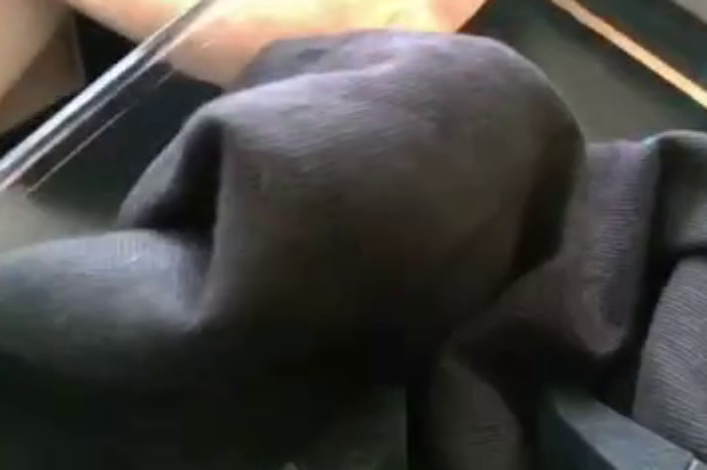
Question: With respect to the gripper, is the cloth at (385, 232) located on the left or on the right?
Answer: Left for the cloth at (385, 232).

